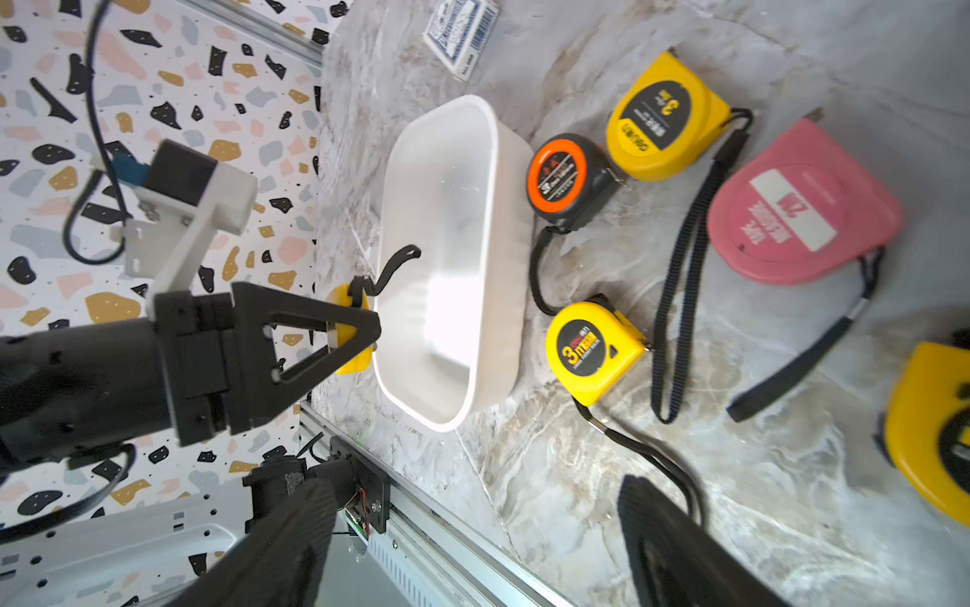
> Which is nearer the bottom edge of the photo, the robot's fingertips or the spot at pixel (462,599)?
The spot at pixel (462,599) is nearer the bottom of the photo than the robot's fingertips.
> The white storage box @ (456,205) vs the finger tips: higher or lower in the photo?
In the photo, the white storage box @ (456,205) appears higher than the finger tips.
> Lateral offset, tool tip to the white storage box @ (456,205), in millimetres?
It comes to 26 millimetres to the left.
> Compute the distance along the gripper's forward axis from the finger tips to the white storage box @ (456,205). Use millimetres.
Approximately 304 millimetres.
